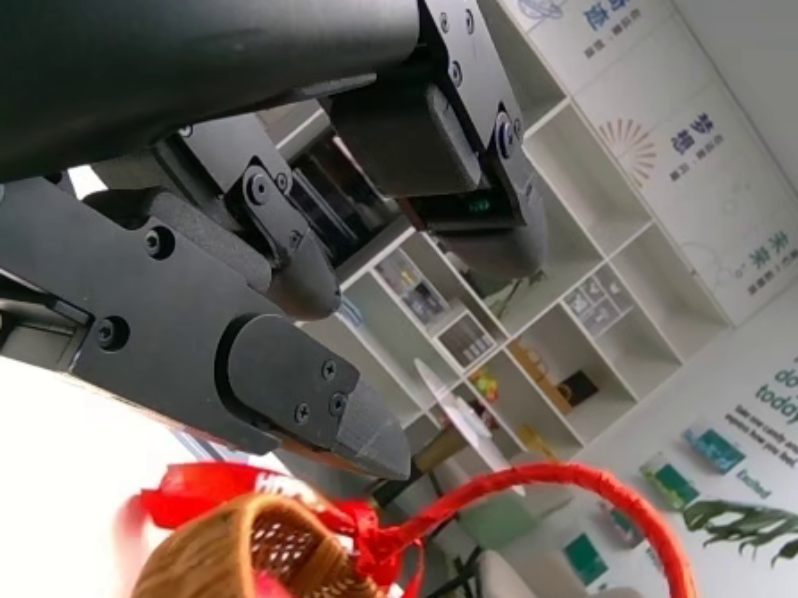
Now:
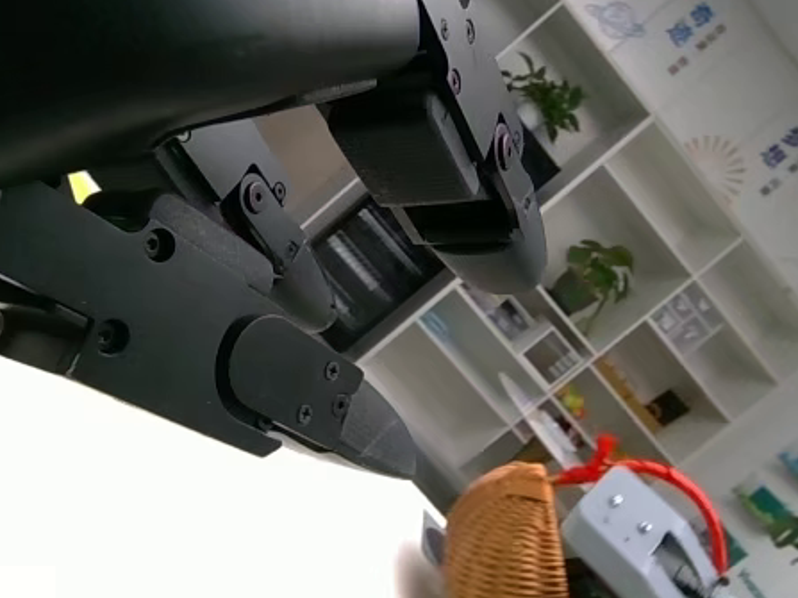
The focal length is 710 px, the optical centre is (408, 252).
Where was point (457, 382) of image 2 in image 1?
[371, 367]
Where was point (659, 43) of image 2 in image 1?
[576, 25]
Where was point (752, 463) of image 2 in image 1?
[658, 442]
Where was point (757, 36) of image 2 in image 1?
[670, 22]
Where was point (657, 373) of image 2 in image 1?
[569, 355]
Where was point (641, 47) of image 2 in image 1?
[559, 28]
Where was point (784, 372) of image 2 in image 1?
[688, 352]
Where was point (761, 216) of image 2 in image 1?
[669, 201]
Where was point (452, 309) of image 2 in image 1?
[365, 293]
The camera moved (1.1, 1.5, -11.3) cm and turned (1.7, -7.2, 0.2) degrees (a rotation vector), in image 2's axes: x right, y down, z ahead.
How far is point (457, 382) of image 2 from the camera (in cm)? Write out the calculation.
In image 1: (371, 367)
Lens distortion: small
Without the rotation = (371, 367) rotated by (-1.7, 7.2, -0.2) degrees = (461, 389)
Parallax in y = 389 - 382 = 7 px, too small to triangulate
Depth by eye ≈ 376.5 cm
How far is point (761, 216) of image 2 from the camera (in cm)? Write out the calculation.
In image 1: (669, 201)
Lens distortion: small
Without the rotation = (669, 201) rotated by (-1.7, 7.2, -0.2) degrees = (775, 219)
Parallax in x = 775 - 761 = 14 px
Pixels from centre = 775 - 408 = 367 px
Depth = (focal length * move right - pixels from centre * move ahead) / parallax = (710 * 1.1 - 367 * (-11.3)) / 14 = (781 - (-4147.1)) / 14 = 4928.1 / 14 = 352.0 cm
